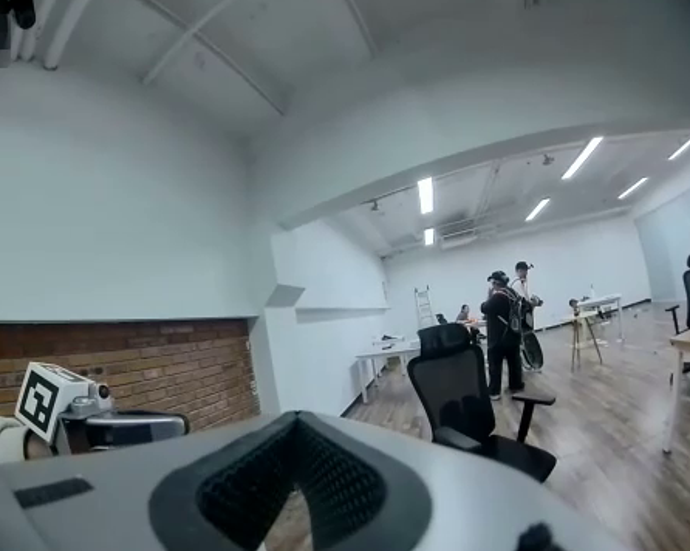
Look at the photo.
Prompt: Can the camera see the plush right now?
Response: No

Prompt: What's the z-distance of the office chair @ (475,396) from the camera (meters)?
Response: Its depth is about 1.23m.

